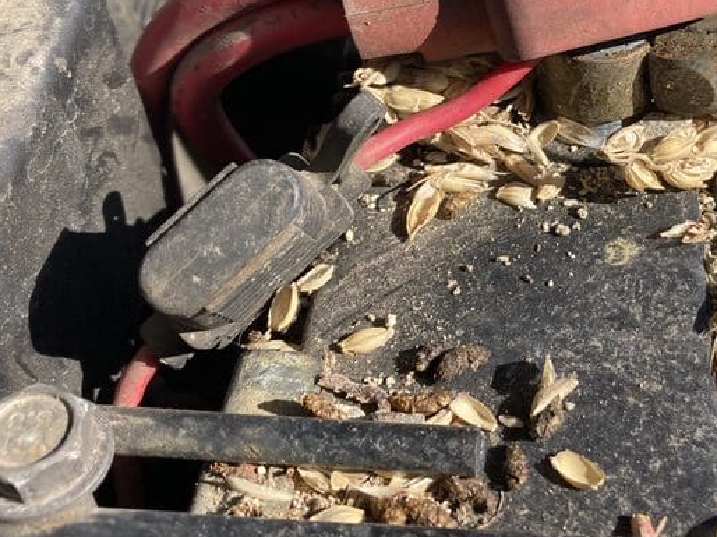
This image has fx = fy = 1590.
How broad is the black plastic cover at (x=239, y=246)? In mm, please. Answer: Around 25 mm, I'd say.
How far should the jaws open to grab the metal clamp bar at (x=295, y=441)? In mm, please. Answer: Probably around 8 mm.
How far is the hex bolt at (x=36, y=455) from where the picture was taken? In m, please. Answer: 0.279 m.
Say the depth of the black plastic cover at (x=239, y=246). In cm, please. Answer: Maybe 31.7 cm.
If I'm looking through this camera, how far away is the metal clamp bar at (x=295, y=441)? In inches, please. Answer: About 11.5 in from the camera.
